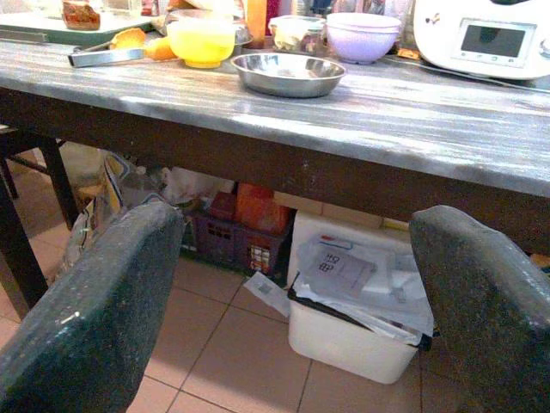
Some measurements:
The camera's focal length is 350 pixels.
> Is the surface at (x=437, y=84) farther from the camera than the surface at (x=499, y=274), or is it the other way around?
The surface at (x=437, y=84).
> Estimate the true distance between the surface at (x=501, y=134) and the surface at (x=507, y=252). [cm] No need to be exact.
I'd say 38 cm.
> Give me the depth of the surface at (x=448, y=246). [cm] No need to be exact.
It's about 8 cm away.
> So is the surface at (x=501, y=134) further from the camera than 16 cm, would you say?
yes
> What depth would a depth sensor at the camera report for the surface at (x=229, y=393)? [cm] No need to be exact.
It's roughly 85 cm from the lens.
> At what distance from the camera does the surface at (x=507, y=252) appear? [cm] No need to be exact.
It's 7 cm away.
